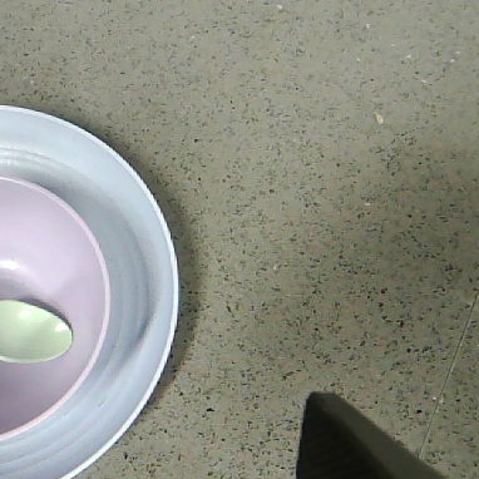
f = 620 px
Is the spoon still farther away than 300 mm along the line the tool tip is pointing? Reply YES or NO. NO
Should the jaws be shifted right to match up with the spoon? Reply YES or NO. NO
